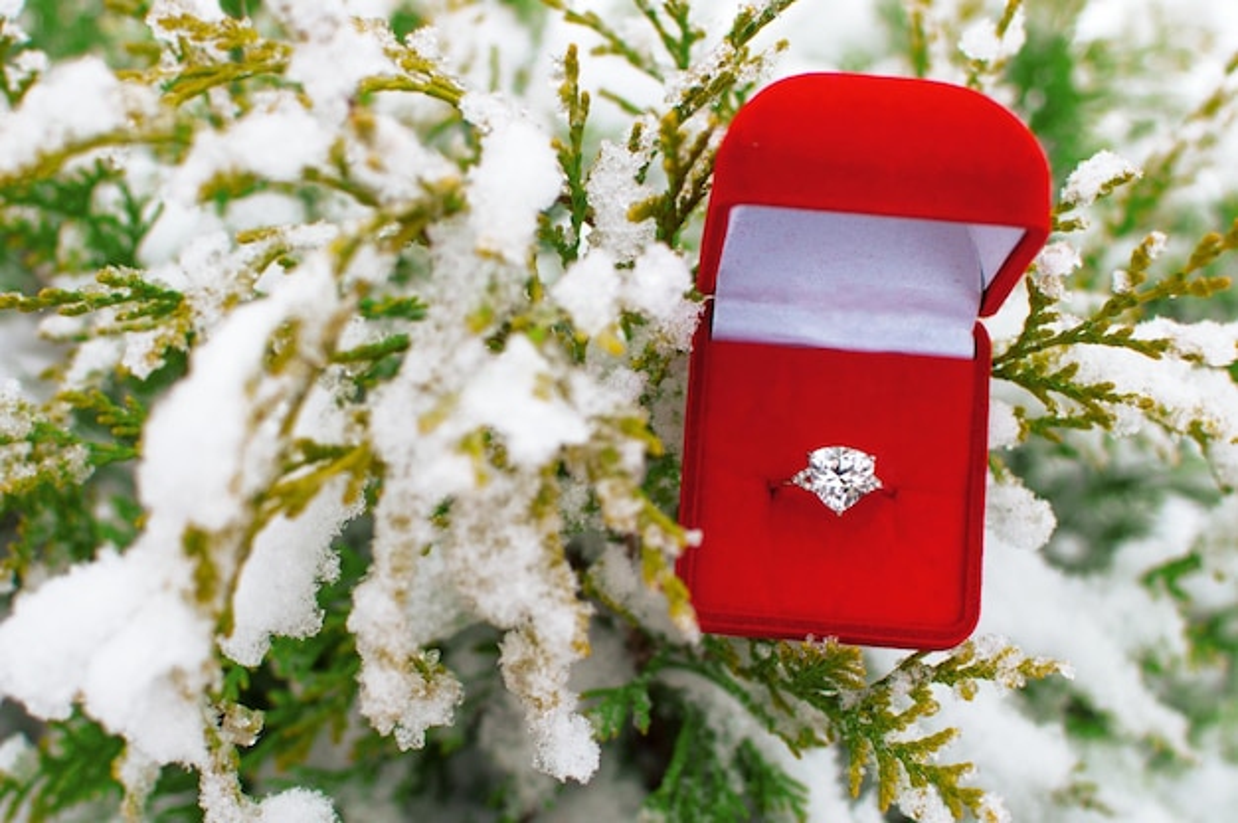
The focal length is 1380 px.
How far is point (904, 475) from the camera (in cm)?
24.3
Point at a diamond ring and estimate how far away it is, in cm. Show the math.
Location: (839, 475)
Endpoints: (784, 481), (877, 477)
Size in the image = √((877 − 784)² + (481 − 477)²) = 93 px
Actual size ≈ 1.6 cm
Depth = focal length × actual size / size in the image = 1380 × 1.6 / 93 = 23.7 cm
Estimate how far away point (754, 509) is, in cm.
24.0
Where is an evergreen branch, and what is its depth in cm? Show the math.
Location: (1102, 331)
Endpoints: (1027, 424), (1237, 226)
Size in the image = √((1237 − 1027)² + (424 − 226)²) = 289 px
Actual size ≈ 5.3 cm
Depth = focal length × actual size / size in the image = 1380 × 5.3 / 289 = 25.3 cm
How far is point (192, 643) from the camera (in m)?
0.19
